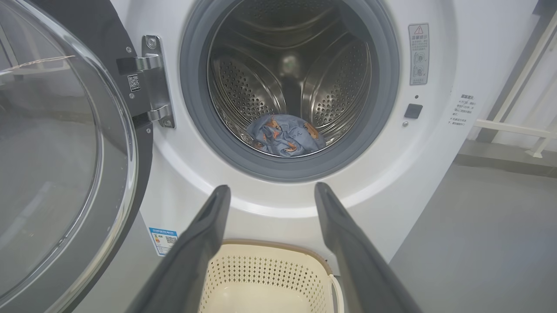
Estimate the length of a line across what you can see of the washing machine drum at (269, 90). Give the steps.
True size ≈ 31.7 cm
Edges: (183, 90), (396, 90)
Size in the image = 396 - 183 = 213 px
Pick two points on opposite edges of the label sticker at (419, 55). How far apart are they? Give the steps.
True size ≈ 8.0 cm
Edges: (418, 23), (420, 84)
Size in the image = √((420 - 418)² + (84 - 23)²) = 61 px
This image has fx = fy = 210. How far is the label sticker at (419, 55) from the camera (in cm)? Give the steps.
Distance from the camera = focal length · true size / size in the image = 210 · 8.0 / 61 = 27.5 cm
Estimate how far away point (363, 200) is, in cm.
39.5
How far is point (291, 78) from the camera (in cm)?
63.5
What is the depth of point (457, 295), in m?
0.526
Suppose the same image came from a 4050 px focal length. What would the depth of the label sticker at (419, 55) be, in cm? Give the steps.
Distance from the camera = focal length · true size / size in the image = 4050 · 8.0 / 61 = 531.1 cm
